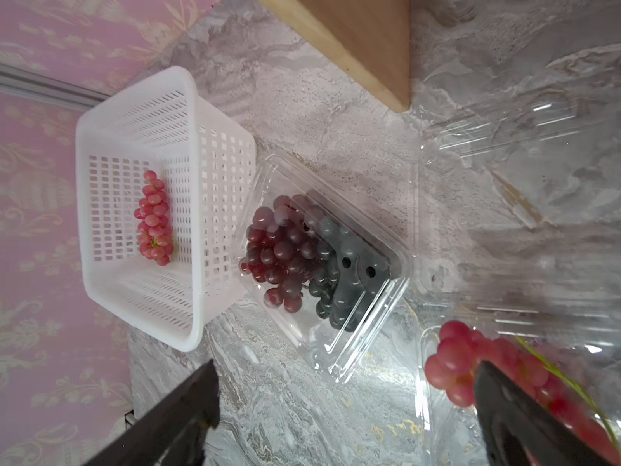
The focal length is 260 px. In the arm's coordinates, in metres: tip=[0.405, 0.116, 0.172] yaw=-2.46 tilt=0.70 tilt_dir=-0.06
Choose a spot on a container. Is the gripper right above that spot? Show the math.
Container: pixel (332, 355)
Where the gripper would land: (439, 288)
Offset right in the picture ~ -0.117 m
Offset up in the picture ~ -0.085 m
Picture right, in the arm's axes = (cos(yaw), sin(yaw)) = (cos(-2.46), sin(-2.46)) = (-0.777, -0.630)
Picture up, in the arm's axes = (-sin(yaw), cos(yaw)) = (0.630, -0.777)
Move = offset right * picture right + offset up * picture up = -0.117 * (-0.777, -0.630) + (-0.085) * (0.630, -0.777) = (0.037, 0.140) m
Target = tip + move = (0.405, 0.116) + (0.037, 0.140) = (0.442, 0.256) m
Distance to move = sqrt(0.037**2 + 0.140**2) = 0.145 m
Lined up (within 0.02 m)? 0.145 >= 0.02, so no
